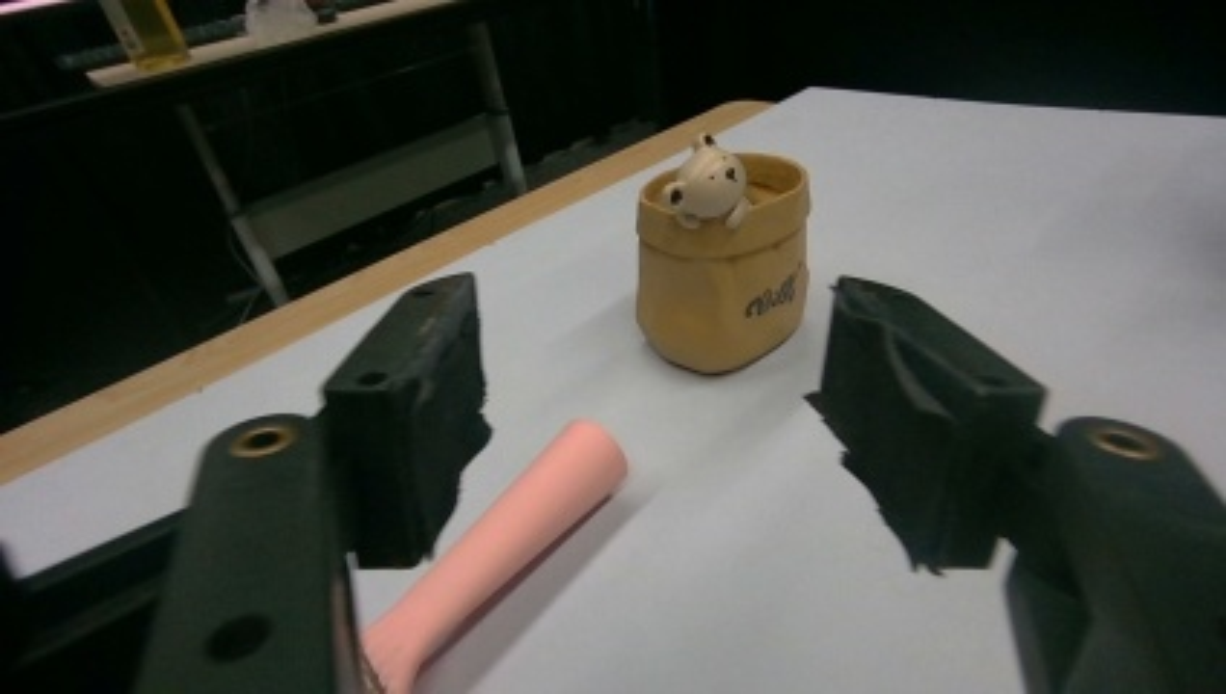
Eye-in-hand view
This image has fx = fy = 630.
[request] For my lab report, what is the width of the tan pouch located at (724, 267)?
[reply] 0.07 metres.
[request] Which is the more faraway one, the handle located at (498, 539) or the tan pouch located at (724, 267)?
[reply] The tan pouch.
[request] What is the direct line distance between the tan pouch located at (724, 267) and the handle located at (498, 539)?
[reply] 0.14 metres.
